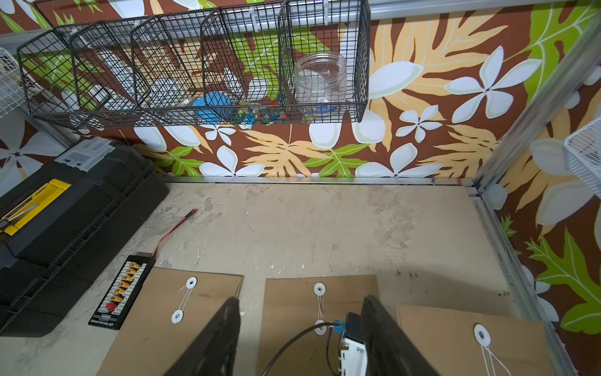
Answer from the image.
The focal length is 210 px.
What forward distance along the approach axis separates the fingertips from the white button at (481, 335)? Around 11.2 centimetres to go.
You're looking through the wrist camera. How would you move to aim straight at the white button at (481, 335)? Needs 24.7 centimetres right and 20.7 centimetres down to point at the white button at (481, 335).
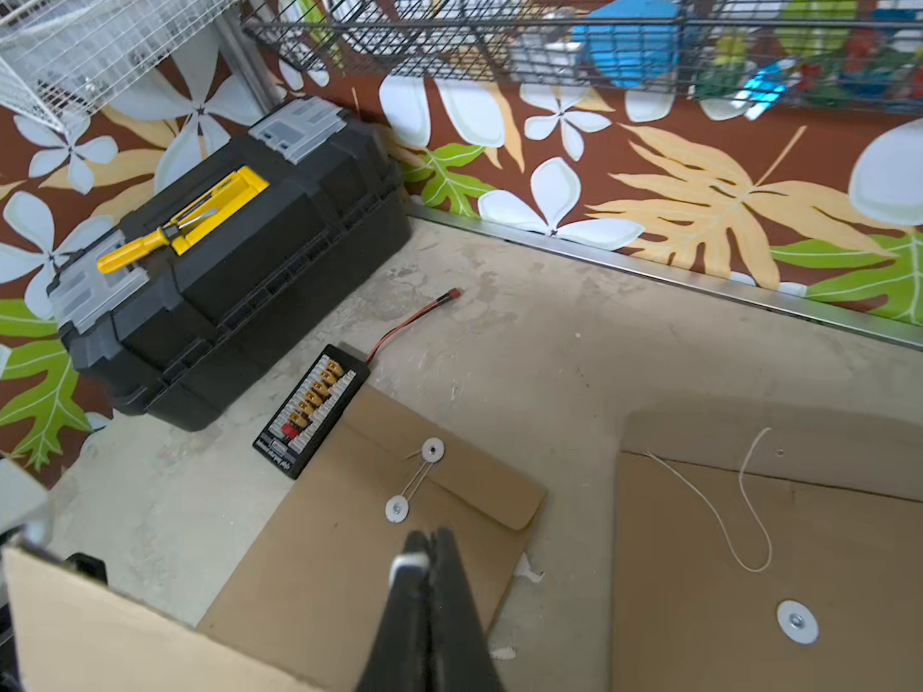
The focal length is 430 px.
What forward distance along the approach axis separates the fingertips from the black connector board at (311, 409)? Around 33.3 centimetres to go.
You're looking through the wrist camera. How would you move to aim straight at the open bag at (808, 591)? Needs 28.2 centimetres right and 22.6 centimetres down to point at the open bag at (808, 591).
